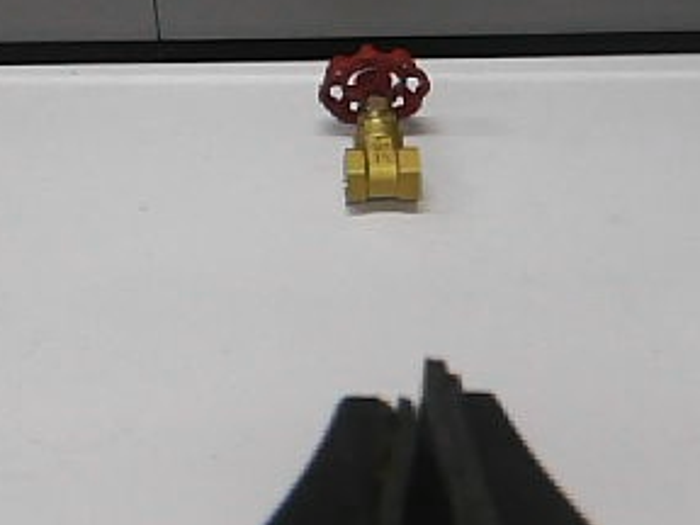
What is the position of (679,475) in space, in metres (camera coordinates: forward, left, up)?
(0.428, -0.118, -0.076)

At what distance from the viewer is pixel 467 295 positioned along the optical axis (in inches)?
19.47

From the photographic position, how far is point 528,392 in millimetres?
456

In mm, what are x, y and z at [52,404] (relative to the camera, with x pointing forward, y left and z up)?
(451, 109, -52)

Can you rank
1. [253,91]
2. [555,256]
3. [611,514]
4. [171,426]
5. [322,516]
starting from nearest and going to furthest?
[322,516] → [611,514] → [171,426] → [555,256] → [253,91]

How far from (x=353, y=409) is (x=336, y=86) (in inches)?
17.98

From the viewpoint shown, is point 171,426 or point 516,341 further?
point 516,341

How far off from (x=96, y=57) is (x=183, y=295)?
18.7 cm

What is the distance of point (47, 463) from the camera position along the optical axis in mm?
431

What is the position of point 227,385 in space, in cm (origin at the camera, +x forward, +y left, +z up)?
(45.8, 4.6, -4.6)

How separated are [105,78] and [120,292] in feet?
0.520

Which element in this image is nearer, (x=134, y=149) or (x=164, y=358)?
(x=164, y=358)

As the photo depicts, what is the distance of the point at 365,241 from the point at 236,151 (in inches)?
3.46

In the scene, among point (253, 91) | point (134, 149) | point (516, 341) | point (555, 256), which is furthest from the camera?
point (253, 91)

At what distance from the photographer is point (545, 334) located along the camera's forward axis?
0.478 meters

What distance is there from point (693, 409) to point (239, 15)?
1.016 feet

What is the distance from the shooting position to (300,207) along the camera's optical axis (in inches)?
21.08

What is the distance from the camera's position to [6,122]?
1.903ft

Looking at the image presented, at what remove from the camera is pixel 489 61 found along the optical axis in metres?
0.622

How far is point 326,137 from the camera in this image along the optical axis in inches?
22.61

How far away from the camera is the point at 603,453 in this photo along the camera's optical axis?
43.4 cm

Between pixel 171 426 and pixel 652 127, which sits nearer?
pixel 171 426

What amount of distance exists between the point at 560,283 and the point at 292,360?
4.70 inches
